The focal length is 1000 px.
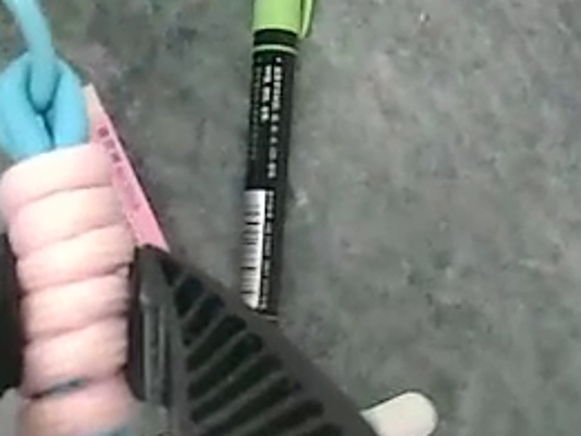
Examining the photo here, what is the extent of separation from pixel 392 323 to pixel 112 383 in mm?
142

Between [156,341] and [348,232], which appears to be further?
[348,232]

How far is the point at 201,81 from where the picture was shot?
253 mm

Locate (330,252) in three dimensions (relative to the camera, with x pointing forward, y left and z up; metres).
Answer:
(0.259, -0.010, -0.009)

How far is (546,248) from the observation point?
282 mm

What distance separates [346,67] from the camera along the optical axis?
0.269 metres

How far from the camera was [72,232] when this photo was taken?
130mm

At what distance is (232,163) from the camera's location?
253mm

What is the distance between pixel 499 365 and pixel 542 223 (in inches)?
1.59

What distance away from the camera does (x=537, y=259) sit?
11.04 inches

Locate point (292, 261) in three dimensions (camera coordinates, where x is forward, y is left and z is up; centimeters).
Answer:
(25.5, 0.0, -1.1)

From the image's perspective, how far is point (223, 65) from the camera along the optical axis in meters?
0.256

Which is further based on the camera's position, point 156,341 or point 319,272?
point 319,272

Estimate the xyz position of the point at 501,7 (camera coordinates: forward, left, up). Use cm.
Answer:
(29.0, -5.9, 5.9)

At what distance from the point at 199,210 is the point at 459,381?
0.079m

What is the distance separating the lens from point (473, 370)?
0.269 metres

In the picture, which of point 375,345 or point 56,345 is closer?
point 56,345

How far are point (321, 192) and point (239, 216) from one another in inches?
0.92

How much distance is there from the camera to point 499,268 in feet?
0.906

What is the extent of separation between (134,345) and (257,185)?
127 millimetres
